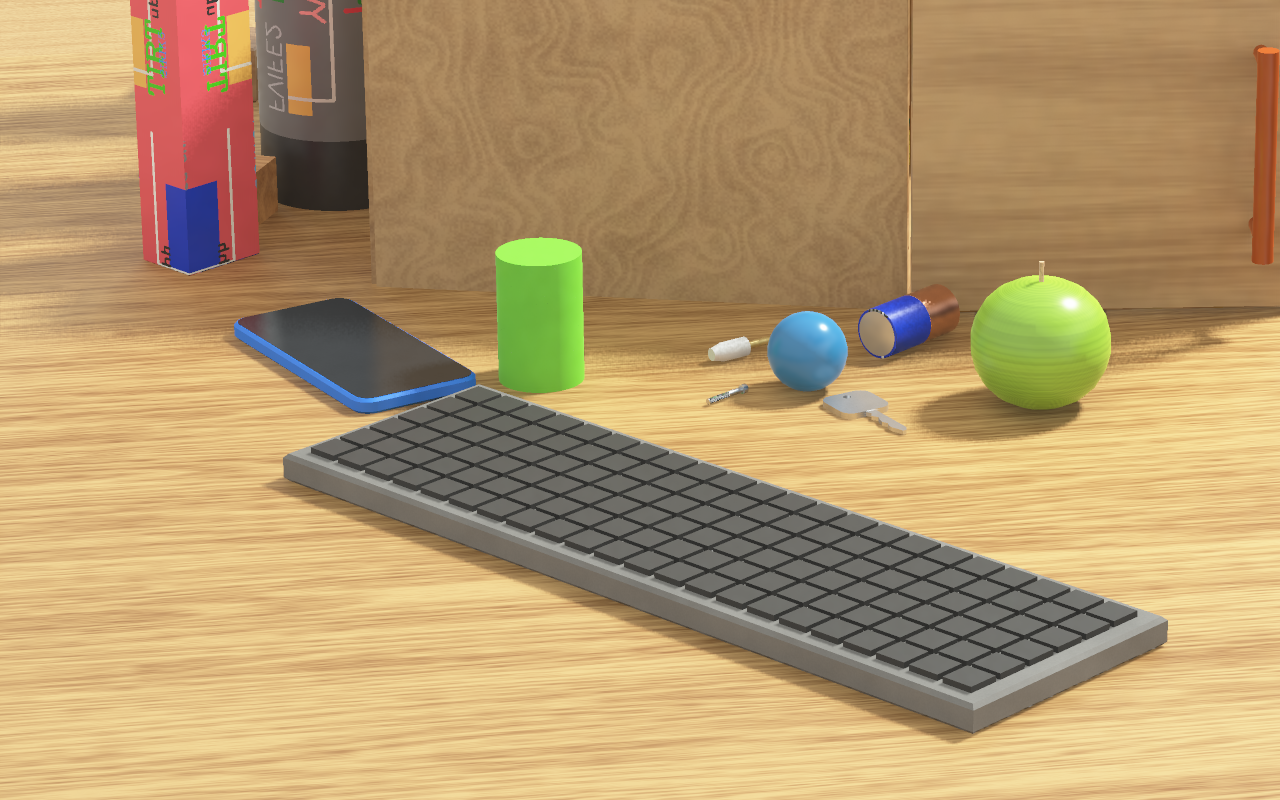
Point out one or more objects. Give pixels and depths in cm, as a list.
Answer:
- ball [807, 351]: 253.4 cm
- plug [735, 348]: 259.7 cm

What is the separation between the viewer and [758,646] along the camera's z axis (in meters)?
2.250

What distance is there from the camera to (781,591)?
227.7 cm

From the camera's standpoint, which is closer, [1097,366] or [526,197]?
[1097,366]

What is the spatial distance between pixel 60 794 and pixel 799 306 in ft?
2.187

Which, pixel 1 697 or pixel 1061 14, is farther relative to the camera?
pixel 1061 14

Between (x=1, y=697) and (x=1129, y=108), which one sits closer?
(x=1, y=697)

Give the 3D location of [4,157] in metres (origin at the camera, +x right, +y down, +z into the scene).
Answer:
(-0.362, -0.138, 2.929)

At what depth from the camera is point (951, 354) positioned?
8.544 feet

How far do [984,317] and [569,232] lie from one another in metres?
0.271

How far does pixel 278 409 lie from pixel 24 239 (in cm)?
30.7

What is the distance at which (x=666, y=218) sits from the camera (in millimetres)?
2672

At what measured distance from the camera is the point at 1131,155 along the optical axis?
262.6cm

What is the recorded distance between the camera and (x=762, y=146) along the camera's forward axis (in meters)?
2.648

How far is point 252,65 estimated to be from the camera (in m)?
3.010

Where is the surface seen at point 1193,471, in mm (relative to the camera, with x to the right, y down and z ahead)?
(263, 34, 2450)

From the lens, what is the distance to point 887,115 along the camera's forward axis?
263.1cm

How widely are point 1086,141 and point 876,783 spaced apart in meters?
0.588
